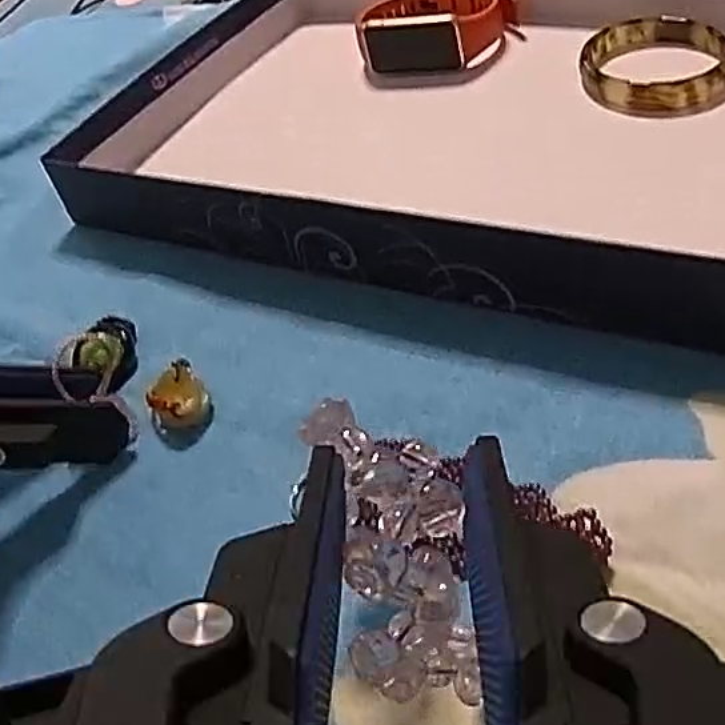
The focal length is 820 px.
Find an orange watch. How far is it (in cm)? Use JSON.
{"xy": [435, 29], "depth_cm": 32.9}
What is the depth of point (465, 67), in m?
0.34
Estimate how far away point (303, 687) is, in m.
0.07
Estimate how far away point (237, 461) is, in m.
0.21
